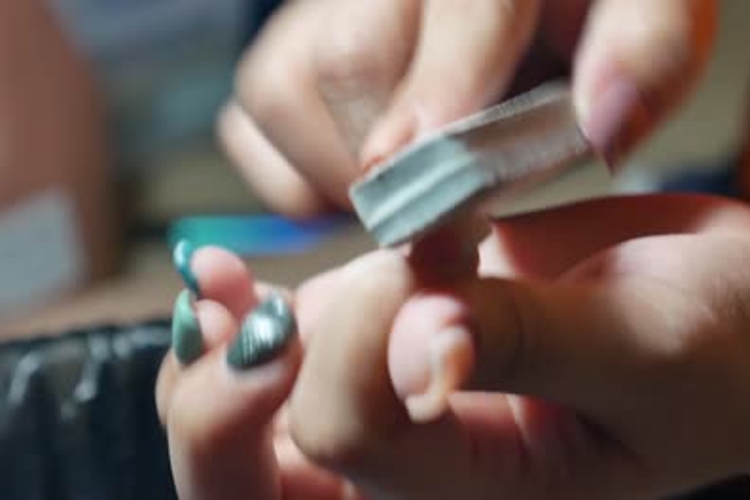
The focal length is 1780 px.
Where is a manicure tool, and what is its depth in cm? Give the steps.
Position in the image: (470, 165)
Edge pixels: (360, 218), (574, 114)
Span in pixels = √((574 - 360)² + (218 - 114)²) = 238 px
True span ≈ 5.2 cm
Distance = focal length × true span / span in pixels = 1780 × 5.2 / 238 = 38.9 cm
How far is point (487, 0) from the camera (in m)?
0.478
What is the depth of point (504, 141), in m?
0.392
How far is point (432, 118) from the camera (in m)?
0.445
